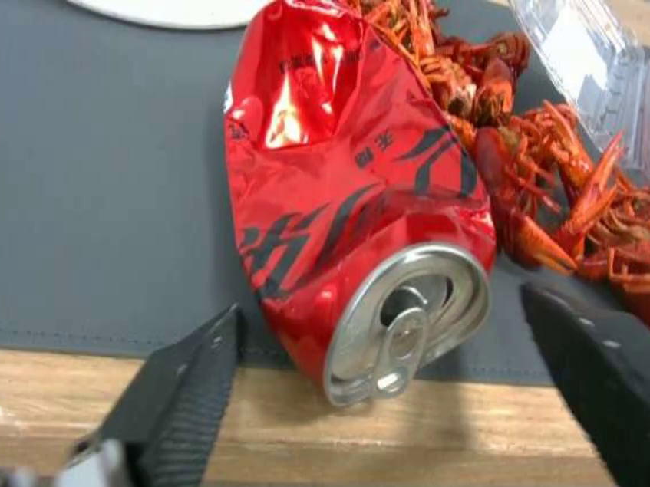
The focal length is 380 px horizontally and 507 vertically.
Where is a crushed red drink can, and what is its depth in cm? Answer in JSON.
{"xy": [365, 232], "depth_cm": 9.5}
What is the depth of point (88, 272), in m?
0.125
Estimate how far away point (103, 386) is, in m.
0.107
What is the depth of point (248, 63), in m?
0.151
